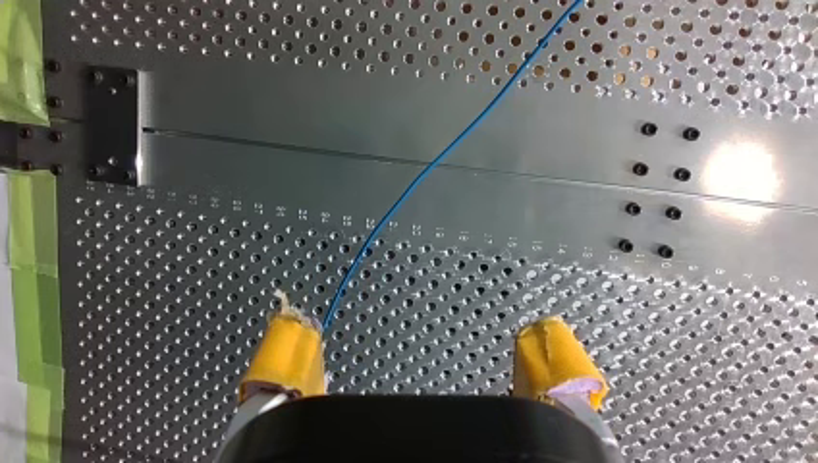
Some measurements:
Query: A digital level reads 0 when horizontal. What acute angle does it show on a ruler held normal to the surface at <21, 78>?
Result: Around 85 deg
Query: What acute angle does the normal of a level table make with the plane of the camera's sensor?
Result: Around 76 deg
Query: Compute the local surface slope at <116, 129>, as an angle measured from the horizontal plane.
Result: Around 1 deg
